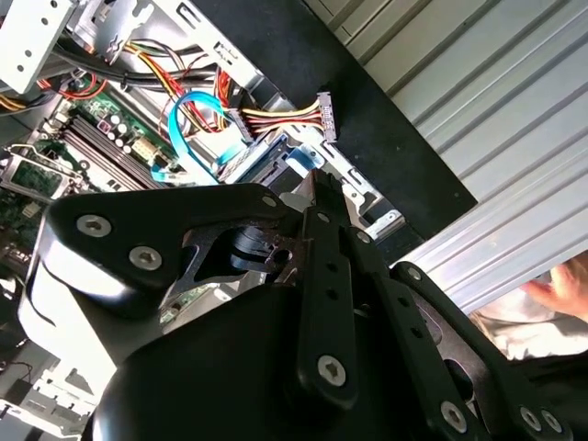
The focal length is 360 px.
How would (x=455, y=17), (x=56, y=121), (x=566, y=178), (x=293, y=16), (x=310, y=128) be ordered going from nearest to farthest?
(x=293, y=16) < (x=310, y=128) < (x=455, y=17) < (x=56, y=121) < (x=566, y=178)

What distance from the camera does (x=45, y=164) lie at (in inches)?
14.16

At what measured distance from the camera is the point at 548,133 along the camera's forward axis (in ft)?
1.15

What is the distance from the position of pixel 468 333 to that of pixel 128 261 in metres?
0.09

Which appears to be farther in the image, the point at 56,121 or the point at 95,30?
the point at 56,121

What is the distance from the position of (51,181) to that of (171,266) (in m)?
0.39

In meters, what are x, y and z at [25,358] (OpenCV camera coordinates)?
(-0.272, 0.142, 0.365)

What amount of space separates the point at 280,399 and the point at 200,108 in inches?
10.70

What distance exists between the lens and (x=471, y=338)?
10.0 cm

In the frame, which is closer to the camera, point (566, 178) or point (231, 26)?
point (231, 26)

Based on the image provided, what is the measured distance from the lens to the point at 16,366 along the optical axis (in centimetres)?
35.6

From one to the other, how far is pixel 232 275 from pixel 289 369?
60 mm

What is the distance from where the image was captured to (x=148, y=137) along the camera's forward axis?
356mm

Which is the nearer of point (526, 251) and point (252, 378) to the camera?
point (252, 378)

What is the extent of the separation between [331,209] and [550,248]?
15.76 inches

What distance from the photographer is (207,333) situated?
0.07m

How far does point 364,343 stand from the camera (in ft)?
0.28

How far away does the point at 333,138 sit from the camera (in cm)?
16.9

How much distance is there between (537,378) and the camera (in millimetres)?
695

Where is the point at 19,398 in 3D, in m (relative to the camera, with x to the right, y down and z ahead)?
(-0.261, 0.172, 0.345)

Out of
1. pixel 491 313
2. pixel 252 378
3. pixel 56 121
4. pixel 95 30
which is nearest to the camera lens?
pixel 252 378

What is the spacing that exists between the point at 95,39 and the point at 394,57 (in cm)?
24.7

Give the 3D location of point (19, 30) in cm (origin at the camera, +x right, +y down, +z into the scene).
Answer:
(-13.4, -9.2, 17.7)
